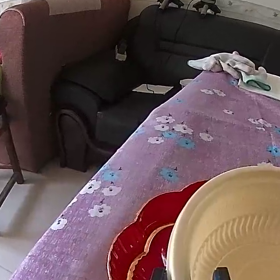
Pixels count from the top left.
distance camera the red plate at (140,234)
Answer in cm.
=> 19.2
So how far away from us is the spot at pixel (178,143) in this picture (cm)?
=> 35.7
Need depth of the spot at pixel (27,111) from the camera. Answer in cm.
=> 126.1
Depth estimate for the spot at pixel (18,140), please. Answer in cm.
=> 135.9
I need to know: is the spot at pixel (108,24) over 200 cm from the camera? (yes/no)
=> no
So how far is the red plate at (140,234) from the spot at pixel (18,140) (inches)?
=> 52.8
